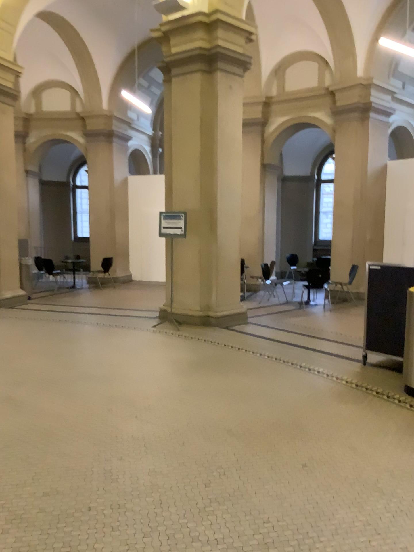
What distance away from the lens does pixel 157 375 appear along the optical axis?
15.7 ft

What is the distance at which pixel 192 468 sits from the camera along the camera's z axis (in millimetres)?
2967

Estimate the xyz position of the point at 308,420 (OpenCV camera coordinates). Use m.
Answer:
(0.80, 1.17, 3.70)

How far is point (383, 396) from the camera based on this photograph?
4.22 m

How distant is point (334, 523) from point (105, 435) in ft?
5.65

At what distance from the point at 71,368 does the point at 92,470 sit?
214 cm

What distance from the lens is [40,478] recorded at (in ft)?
9.28

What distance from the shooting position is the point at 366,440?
3.37m

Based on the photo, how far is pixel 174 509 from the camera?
255 cm

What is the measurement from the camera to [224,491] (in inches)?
107

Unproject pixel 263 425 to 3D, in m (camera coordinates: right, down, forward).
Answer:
(0.43, 1.17, 3.61)

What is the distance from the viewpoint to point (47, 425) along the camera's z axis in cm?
358

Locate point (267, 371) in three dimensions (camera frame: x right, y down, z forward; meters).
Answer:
(0.64, 1.03, 4.96)

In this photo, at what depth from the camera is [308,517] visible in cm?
249
